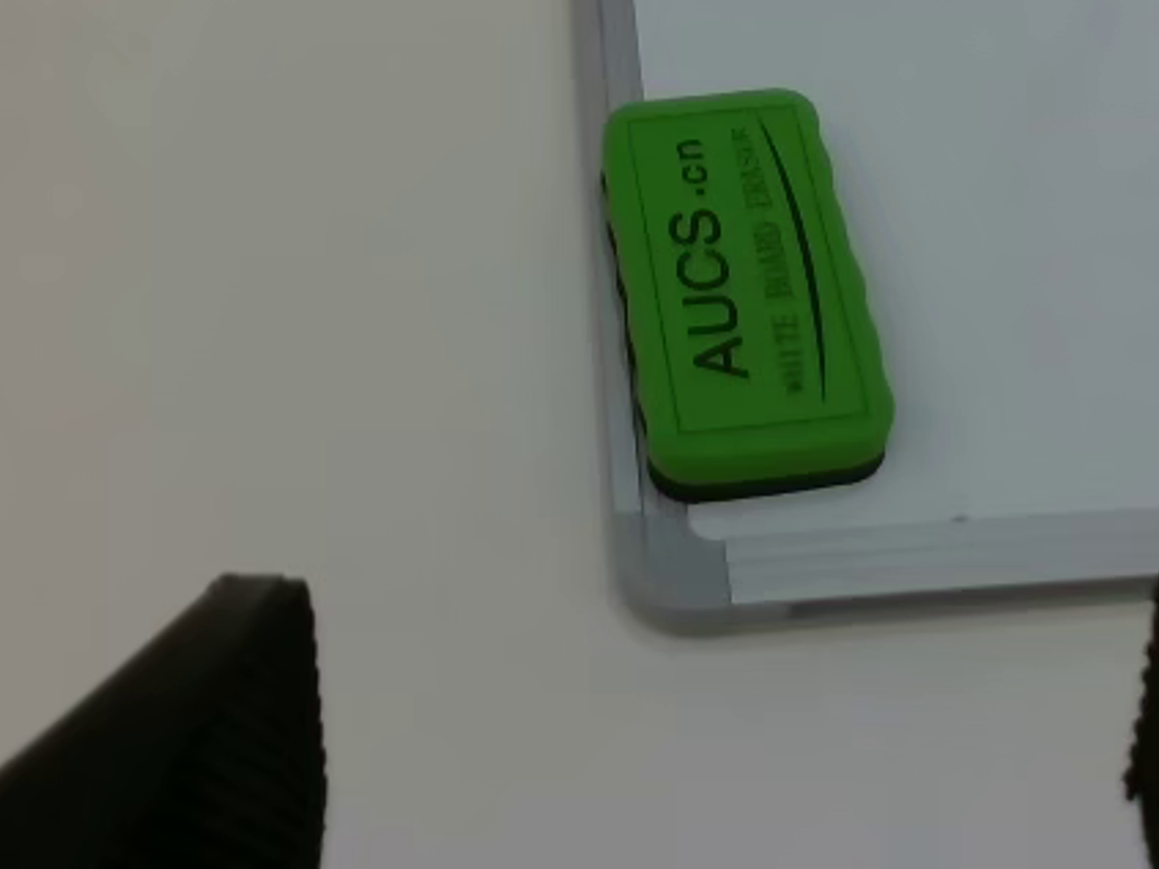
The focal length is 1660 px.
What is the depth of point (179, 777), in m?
0.093
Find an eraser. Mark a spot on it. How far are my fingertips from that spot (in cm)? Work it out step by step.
Where the fingertips would meet: pixel (738, 624), depth ≈ 12.4 cm
Eraser: pixel (743, 286), depth ≈ 39.7 cm
Forward = object depth - fingertip depth = 39.7 - 12.4 = 27.3 cm
Right of the fingertips ≈ 0.9 cm
Down from the fingertips ≈ -1.4 cm
Distance = √(forward² + right² + down²) = √(27.3² + 0.9² + (-1.4)²) = 27.4 cm
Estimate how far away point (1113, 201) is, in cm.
44.5
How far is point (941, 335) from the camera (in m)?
0.417
